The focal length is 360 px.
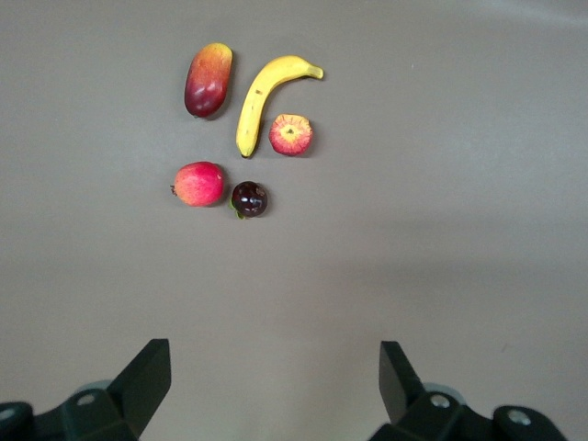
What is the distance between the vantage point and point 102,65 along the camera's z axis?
2.011 ft

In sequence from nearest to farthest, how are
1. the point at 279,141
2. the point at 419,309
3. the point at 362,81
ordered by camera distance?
1. the point at 279,141
2. the point at 362,81
3. the point at 419,309

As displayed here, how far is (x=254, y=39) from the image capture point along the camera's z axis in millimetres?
598

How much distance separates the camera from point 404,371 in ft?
0.402

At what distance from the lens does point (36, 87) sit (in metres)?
0.622

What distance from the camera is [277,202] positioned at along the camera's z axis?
2.070 ft

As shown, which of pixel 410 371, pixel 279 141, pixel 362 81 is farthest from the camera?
pixel 362 81

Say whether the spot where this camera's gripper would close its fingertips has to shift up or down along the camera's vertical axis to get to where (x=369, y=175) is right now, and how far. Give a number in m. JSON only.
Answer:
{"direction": "up", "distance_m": 0.146}

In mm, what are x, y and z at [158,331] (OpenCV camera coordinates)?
(-264, 203, 674)

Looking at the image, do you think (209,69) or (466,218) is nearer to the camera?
(209,69)

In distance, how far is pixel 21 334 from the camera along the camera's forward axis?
68.7cm

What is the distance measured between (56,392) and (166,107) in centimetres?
59.9

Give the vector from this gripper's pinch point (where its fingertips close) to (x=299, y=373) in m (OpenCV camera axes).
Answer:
(0.016, 0.220, 0.509)

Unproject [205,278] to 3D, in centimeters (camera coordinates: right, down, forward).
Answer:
(-16.9, 10.0, 65.6)

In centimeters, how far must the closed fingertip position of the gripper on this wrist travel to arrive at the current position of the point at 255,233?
48.2

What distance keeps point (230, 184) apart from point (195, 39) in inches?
9.87

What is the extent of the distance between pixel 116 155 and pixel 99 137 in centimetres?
4.3

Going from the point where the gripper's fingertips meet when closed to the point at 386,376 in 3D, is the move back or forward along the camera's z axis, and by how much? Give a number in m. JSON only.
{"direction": "back", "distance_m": 0.021}

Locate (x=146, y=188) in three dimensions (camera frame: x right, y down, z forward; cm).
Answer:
(-27.1, -6.4, 63.8)

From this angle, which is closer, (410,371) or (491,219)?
(410,371)

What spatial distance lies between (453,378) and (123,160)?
0.724 meters

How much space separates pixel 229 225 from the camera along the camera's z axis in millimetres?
641

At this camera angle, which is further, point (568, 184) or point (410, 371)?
point (568, 184)

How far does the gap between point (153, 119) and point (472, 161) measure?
557mm

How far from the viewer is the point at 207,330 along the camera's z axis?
67.0cm

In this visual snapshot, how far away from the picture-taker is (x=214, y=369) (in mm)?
680

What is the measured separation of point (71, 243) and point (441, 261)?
0.678 metres
